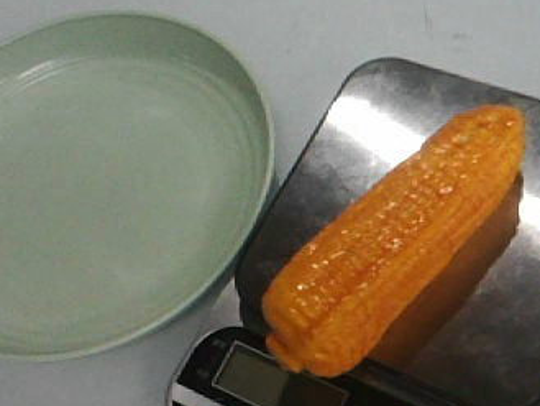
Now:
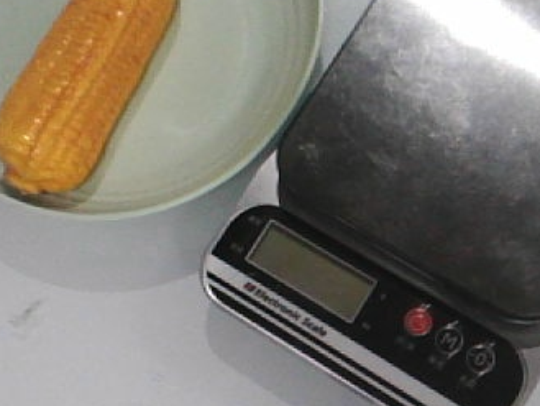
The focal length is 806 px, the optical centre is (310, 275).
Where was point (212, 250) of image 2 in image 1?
[177, 378]
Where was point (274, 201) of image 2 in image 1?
[237, 322]
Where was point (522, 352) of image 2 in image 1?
out of view
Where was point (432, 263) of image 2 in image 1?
[401, 366]
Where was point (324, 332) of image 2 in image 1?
out of view
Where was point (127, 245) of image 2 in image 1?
[95, 389]
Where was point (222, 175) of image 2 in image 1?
[183, 303]
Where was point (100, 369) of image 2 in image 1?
out of view
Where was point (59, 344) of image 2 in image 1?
out of view
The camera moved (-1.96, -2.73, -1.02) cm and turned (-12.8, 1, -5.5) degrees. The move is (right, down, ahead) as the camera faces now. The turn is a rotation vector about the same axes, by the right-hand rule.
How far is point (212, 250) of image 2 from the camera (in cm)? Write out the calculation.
Match in image 1: (177, 378)
Lens distortion: small
Corrected for the turn = (177, 378) rotated by (12.8, -1, 5.5) degrees = (162, 184)
Shift in y = 184 − 250 = -66 px
Pixels from centre = 184 − 275 = -91 px
Depth = (focal length × move down − pixels from centre × move ahead) ÷ shift = (806 × (-2.73) − (-91) × (-1.02)) ÷ (-66) = (-2200.38 − 92.82) ÷ (-66) = -2293.2 ÷ (-66) = 34.7 cm
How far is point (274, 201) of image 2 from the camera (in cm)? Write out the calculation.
Match in image 1: (237, 322)
Lens distortion: small
Corrected for the turn = (237, 322) rotated by (12.8, -1, 5.5) degrees = (226, 133)
Shift in y = 133 − 201 = -68 px
Pixels from centre = 133 − 275 = -142 px
Depth = (focal length × move down − pixels from centre × move ahead) ÷ shift = (806 × (-2.73) − (-142) × (-1.02)) ÷ (-68) = (-2200.38 − 144.84) ÷ (-68) = -2345.22 ÷ (-68) = 34.5 cm
